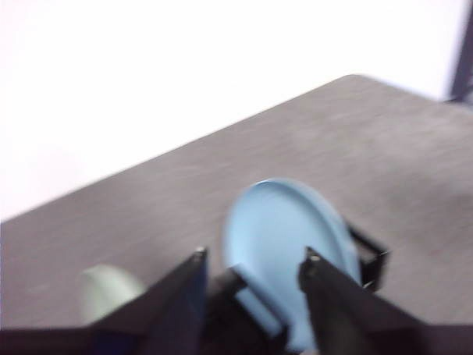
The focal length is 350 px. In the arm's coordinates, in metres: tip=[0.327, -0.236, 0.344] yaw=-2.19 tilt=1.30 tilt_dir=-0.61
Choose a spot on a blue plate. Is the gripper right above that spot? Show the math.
Blue plate: pixel (272, 233)
Spot straight below the gripper: below the picture
Gap right in the picture ≈ 0.015 m
Gap up in the picture ≈ 0.245 m
Picture right, in the arm's axes = (cos(yaw), sin(yaw)) = (cos(-2.19), sin(-2.19)) = (-0.580, -0.814)
Picture up, in the arm's axes = (-sin(yaw), cos(yaw)) = (0.814, -0.580)
Move = gap right × picture right + gap up × picture up = 0.015 × (-0.580, -0.814) + 0.245 × (0.814, -0.580) = (0.191, -0.154) m
Target = tip + move = (0.327, -0.236) + (0.191, -0.154) = (0.518, -0.390) m
Distance to move = √(0.191² + (-0.154)²) = 0.245 m
Lined up (within 0.02 m)? 0.245 ≥ 0.02, so no
